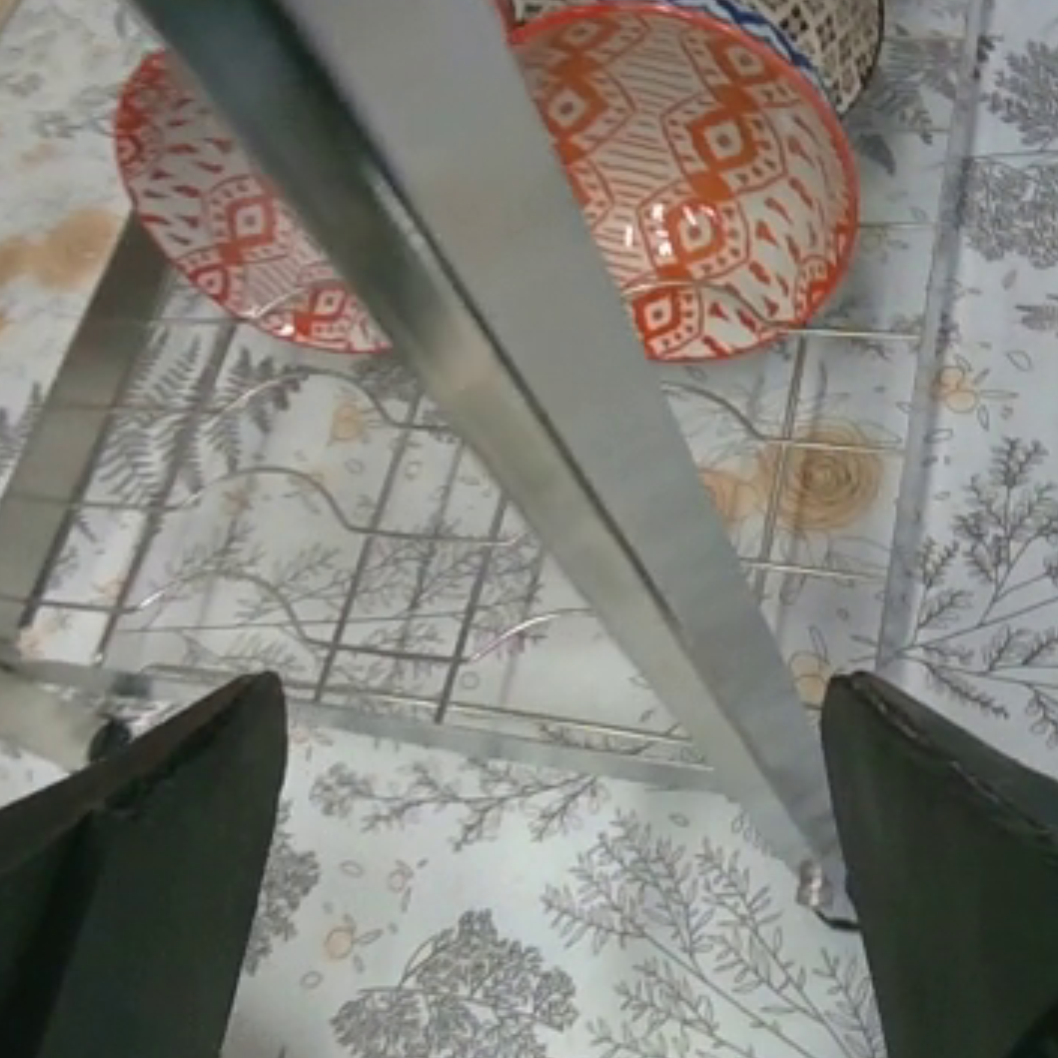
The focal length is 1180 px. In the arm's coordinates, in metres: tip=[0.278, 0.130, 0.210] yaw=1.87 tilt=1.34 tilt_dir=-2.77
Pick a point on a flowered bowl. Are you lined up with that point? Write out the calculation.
Flowered bowl: at (705, 157)
Where the gripper would land if lowered vertically: (787, 925)
Error right in the image ~ 0.003 m
Error up in the image ~ 0.220 m
Image right, in the arm's axes = (cos(yaw), sin(yaw)) = (cos(1.87), sin(1.87)) = (-0.295, 0.956)
Image up, in the arm's axes = (-sin(yaw), cos(yaw)) = (-0.956, -0.295)
Move = error right * image right + error up * image up = 0.003 * (-0.295, 0.956) + 0.220 * (-0.956, -0.295) = (-0.211, -0.062) m
Goal = tip + move = (0.278, 0.130) + (-0.211, -0.062) = (0.067, 0.068) m
Distance to move = sqrt((-0.211)**2 + (-0.062)**2) = 0.220 m
Lined up (within 0.02 m)? 0.220 >= 0.02, so no
